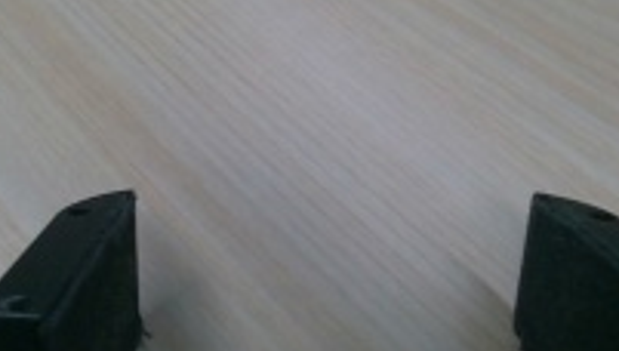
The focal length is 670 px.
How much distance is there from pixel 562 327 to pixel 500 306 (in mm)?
29

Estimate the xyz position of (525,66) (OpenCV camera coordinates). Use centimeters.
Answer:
(4.3, -2.2, 13.7)

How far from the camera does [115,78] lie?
5.11 inches

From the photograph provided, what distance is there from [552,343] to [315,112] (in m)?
0.06

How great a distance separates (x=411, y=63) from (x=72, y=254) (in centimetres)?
8.5

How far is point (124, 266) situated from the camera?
83mm

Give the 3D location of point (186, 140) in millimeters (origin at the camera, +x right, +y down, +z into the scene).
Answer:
(-23, -7, 124)

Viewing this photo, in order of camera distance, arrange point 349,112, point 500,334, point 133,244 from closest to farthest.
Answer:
point 133,244 → point 500,334 → point 349,112

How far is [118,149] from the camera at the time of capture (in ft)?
0.40

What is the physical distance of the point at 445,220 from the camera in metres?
0.12

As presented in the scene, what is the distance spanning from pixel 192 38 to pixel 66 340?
8.5cm

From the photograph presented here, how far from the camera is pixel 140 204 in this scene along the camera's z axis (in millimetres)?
116

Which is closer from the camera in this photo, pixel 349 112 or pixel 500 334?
pixel 500 334

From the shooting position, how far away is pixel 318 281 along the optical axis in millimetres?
111

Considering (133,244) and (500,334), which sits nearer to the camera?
(133,244)

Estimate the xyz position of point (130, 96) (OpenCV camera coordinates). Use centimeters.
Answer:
(-3.5, -1.5, 12.8)

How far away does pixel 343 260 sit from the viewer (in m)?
0.11

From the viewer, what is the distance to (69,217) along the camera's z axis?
82 mm

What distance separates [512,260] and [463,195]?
0.046 feet

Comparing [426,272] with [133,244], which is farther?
[426,272]

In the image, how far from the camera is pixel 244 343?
4.14 inches

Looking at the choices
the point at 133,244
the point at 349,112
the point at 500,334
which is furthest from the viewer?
the point at 349,112
